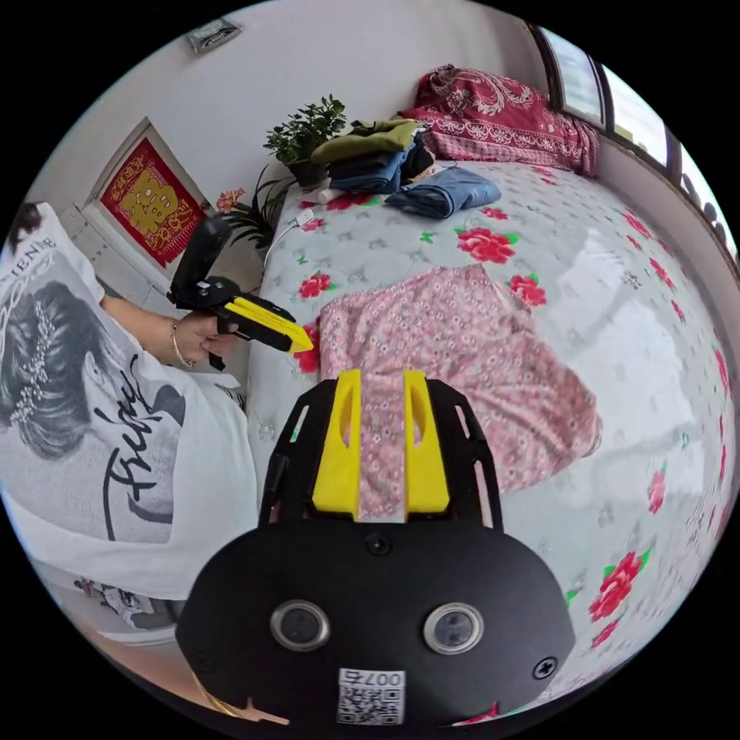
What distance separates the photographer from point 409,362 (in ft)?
0.98

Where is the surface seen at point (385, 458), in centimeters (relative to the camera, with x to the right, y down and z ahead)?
(1.6, 9.7, 25.4)

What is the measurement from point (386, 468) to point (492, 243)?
1.587ft

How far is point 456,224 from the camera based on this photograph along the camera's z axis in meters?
0.42

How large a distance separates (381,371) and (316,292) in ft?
0.79

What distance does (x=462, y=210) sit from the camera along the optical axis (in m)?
0.44

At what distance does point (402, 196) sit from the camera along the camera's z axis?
17.90 inches

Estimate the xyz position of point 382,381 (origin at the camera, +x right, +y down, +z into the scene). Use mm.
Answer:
(14, 4, 296)

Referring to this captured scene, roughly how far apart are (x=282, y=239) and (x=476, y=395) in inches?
26.81

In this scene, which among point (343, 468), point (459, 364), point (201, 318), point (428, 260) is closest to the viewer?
point (343, 468)

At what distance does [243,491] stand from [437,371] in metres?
0.33

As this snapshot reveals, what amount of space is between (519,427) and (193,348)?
0.41m

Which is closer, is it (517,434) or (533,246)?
(517,434)

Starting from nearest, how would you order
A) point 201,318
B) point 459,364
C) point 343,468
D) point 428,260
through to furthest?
point 343,468, point 201,318, point 459,364, point 428,260

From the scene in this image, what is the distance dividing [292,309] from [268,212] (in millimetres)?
1042

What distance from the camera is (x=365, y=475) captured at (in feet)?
0.83

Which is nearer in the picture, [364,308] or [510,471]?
[510,471]

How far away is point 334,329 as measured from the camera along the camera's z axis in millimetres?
350

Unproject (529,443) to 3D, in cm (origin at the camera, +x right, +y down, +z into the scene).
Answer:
(19.5, 8.0, 22.1)

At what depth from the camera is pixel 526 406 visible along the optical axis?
0.772 ft

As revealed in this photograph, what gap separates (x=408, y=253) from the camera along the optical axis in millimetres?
405

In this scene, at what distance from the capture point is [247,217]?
90.0 cm

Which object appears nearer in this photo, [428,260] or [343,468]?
[343,468]
